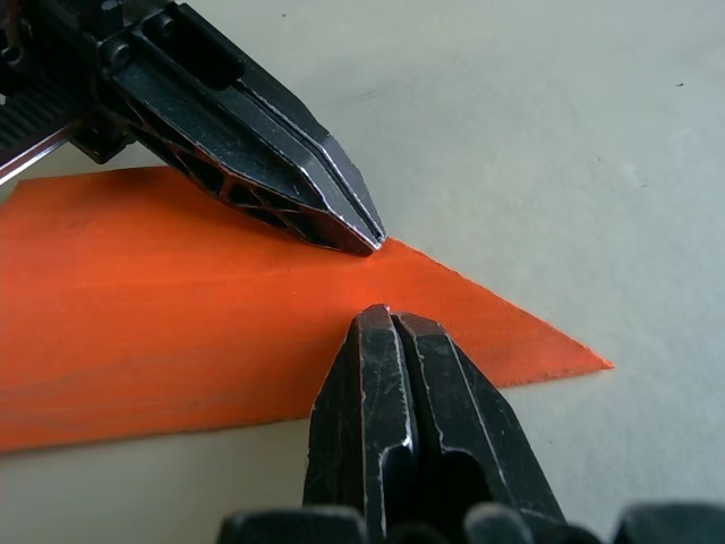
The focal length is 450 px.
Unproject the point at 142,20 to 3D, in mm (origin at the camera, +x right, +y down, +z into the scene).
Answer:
(-52, -58, 103)

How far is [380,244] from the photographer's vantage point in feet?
0.399

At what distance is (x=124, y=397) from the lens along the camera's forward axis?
0.321 ft

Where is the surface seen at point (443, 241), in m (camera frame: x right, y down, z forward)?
(0.023, -0.008, 0.124)

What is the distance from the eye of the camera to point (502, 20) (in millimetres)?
189

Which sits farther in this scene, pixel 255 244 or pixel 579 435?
pixel 255 244

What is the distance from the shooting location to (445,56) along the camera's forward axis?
0.576ft

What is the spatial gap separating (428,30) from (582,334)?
14.4cm

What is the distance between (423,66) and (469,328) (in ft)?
0.373

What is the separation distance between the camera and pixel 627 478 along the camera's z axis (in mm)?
90

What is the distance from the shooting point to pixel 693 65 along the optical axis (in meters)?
0.167

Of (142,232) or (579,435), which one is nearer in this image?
(579,435)

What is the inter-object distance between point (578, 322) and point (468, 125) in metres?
0.078

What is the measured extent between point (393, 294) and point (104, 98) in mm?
87

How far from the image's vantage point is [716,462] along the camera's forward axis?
9.1cm

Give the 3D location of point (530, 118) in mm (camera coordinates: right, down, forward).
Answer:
(59, -52, 153)

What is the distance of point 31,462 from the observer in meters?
0.095

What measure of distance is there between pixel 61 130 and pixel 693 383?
0.164 m

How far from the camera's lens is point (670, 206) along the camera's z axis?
0.428 feet

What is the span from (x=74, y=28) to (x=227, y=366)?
0.083 meters

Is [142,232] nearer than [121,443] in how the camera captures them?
No
